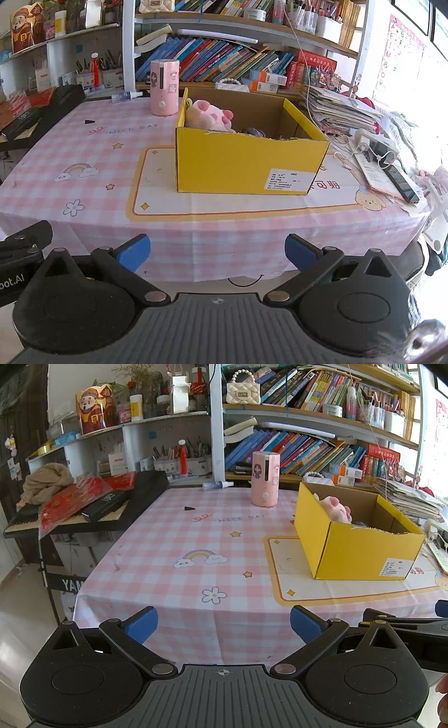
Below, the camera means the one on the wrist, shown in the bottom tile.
- How far is the spot at pixel [153, 661] away from the small black cone seen at [189, 508]? A rough figure will do.
- About 23 in
- At what distance from the camera does the pink cylindrical humidifier seen at [264, 479] appear? A rough figure will do.
- About 22 in
- Which is closer to the camera if you compare the pink checked tablecloth seen at [173, 538] and the spot at pixel [176, 415]?
- The pink checked tablecloth seen at [173, 538]
- is the camera less than 80 in away from the spot at pixel [62, 590]
Write 1 for yes and 0 for no.
- 1
- depth from camera for the keyboard seen at [111, 516]
A rough figure will do.
- About 23 in
